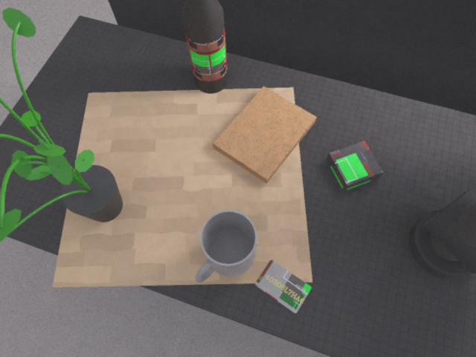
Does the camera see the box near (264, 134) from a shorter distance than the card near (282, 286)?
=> No.
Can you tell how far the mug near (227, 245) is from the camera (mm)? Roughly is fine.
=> Approximately 675 mm.
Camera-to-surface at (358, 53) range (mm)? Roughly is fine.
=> Approximately 913 mm.
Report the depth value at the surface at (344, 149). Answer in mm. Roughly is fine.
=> Approximately 727 mm.
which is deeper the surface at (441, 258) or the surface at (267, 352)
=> The surface at (267, 352).
